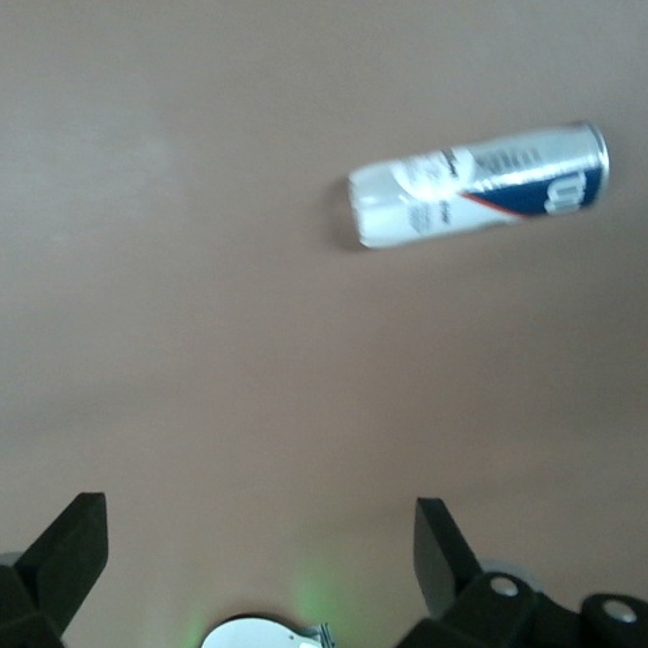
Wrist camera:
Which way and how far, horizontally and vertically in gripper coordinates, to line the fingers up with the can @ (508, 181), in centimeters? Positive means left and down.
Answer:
(-19.1, -16.3)
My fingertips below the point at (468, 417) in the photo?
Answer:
yes
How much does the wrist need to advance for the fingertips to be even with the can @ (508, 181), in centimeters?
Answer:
29.3
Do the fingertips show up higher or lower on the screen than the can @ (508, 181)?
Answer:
lower
